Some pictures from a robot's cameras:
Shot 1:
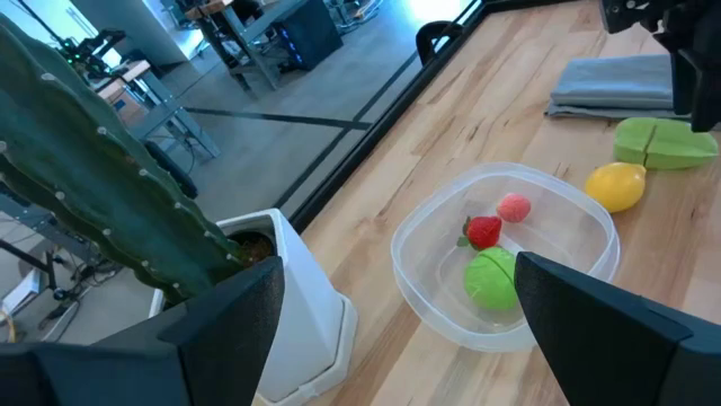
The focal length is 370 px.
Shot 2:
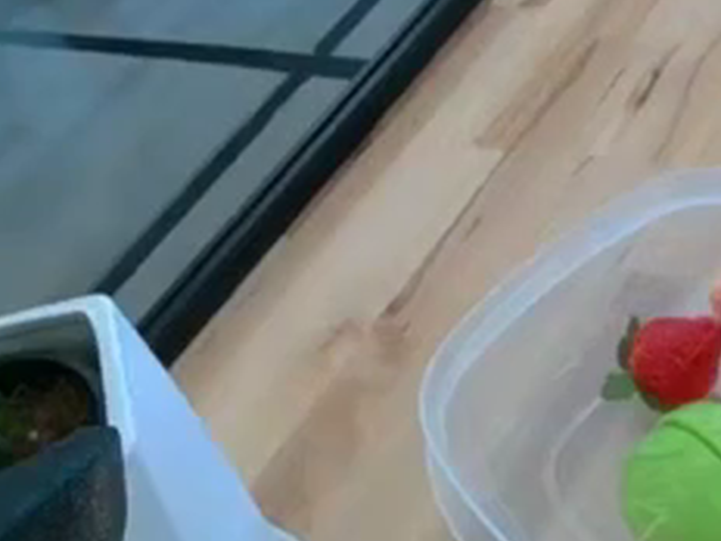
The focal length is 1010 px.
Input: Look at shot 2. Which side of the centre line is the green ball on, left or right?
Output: right
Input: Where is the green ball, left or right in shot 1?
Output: right
